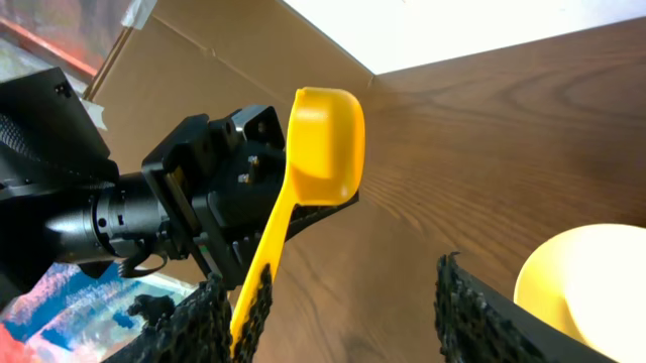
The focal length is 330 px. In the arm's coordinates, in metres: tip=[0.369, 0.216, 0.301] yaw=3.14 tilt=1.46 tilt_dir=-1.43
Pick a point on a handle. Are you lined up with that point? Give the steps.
Handle: pixel (264, 251)
Where the gripper would land if it went straight down: below the picture
Gap right in the picture ≈ -0.008 m
Gap up in the picture ≈ 0.015 m
Picture right, in the arm's axes = (cos(yaw), sin(yaw)) = (cos(3.14), sin(3.14)) = (-1.000, 0.002)
Picture up, in the arm's axes = (-sin(yaw), cos(yaw)) = (-0.002, -1.000)
Move = gap right * picture right + gap up * picture up = -0.008 * (-1.000, 0.002) + 0.015 * (-0.002, -1.000) = (0.008, -0.015) m
New position = tip + move = (0.369, 0.216) + (0.008, -0.015) = (0.377, 0.201) m
Length of the move = sqrt(0.008^2 + (-0.015)^2) = 0.017 m
Lined up (within 0.02 m)? 0.017 < 0.02, so yes
